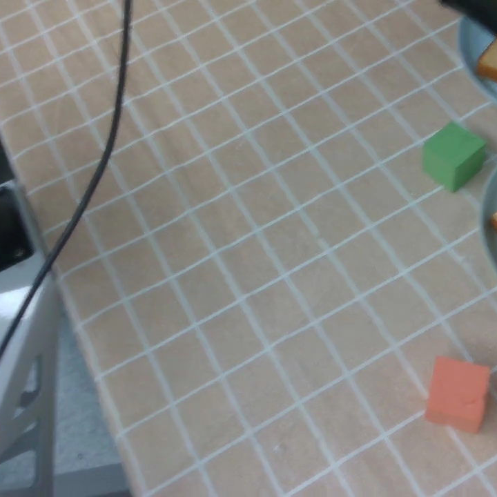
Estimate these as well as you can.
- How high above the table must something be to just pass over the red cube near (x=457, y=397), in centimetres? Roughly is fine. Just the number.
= 3
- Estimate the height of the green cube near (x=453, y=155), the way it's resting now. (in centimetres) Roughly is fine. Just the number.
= 3
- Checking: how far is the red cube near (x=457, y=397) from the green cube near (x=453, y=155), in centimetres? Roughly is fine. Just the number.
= 19
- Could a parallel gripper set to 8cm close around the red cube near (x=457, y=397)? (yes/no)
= Yes.
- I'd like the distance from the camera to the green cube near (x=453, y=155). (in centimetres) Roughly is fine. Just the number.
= 48
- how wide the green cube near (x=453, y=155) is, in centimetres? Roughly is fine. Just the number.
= 5
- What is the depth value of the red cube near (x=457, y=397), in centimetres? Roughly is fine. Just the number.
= 39
